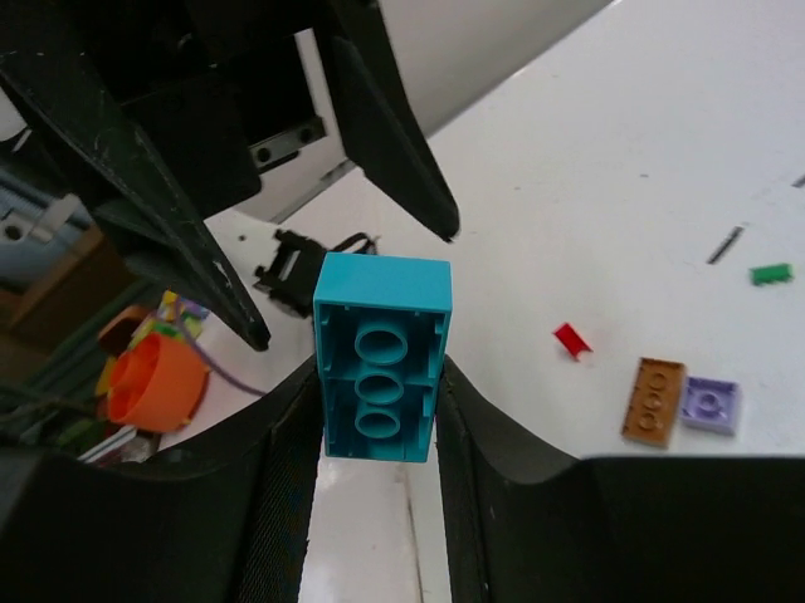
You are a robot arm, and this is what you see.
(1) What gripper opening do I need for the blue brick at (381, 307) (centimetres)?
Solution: About 3 cm.
